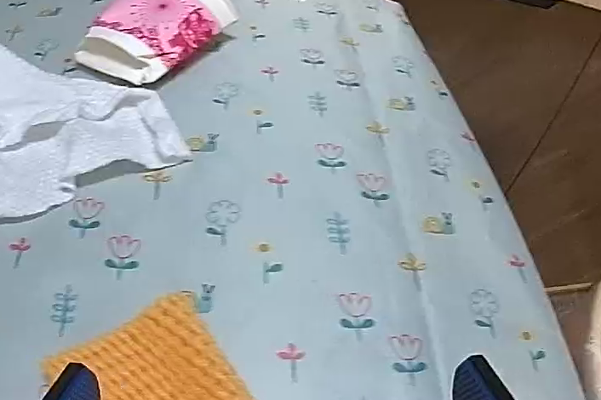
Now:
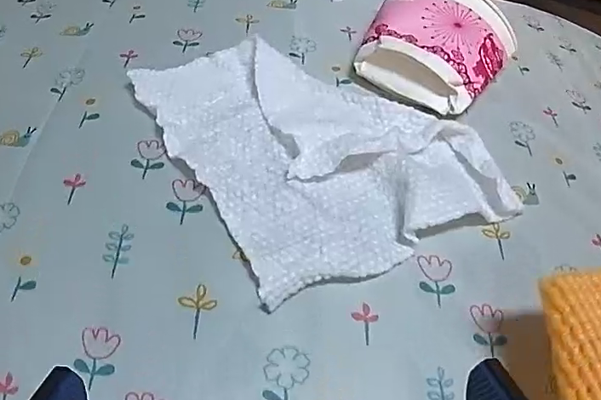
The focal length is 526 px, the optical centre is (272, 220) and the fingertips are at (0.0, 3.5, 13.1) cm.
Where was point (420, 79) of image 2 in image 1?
[119, 57]
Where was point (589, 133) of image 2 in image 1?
[311, 84]
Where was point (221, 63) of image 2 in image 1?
out of view
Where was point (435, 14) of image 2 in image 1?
[145, 0]
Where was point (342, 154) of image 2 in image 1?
[28, 126]
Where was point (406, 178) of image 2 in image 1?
[72, 138]
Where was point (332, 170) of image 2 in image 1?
[21, 139]
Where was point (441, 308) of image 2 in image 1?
[83, 239]
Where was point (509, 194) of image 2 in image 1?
[174, 144]
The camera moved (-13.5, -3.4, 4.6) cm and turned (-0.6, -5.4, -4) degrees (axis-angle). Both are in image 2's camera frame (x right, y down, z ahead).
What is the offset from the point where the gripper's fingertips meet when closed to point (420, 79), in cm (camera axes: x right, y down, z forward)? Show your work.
Same point in image 1: (119, 57)
Lens distortion: too large to triangulate
Estimated depth ≈ 25.9 cm
Right of the camera ≈ 7.7 cm
Down from the camera ≈ -7.3 cm
Offset = (right, down, depth) − fingertips = (7.7, -7.3, 25.9) − (0.0, 3.5, 13.1) = (7.7, -10.8, 12.8) cm
Would closing now pinch that exact spot? no
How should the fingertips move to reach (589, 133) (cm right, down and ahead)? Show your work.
Same point in image 1: (311, 84)
Lens distortion: too large to triangulate
Estimated depth ≈ 28.0 cm
Right of the camera ≈ 19.6 cm
Down from the camera ≈ -5.4 cm
Offset = (right, down, depth) − fingertips = (19.6, -5.4, 28.0) − (0.0, 3.5, 13.1) = (19.6, -8.9, 14.9) cm
Would closing now pinch that exact spot? no
